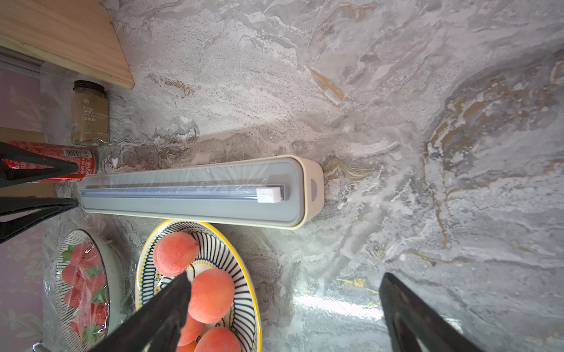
the striped plate at x=218, y=254 forward distance from tips along the gripper's pointing direction - 11.4 cm.
required lateral move for the striped plate at x=218, y=254 - Left.
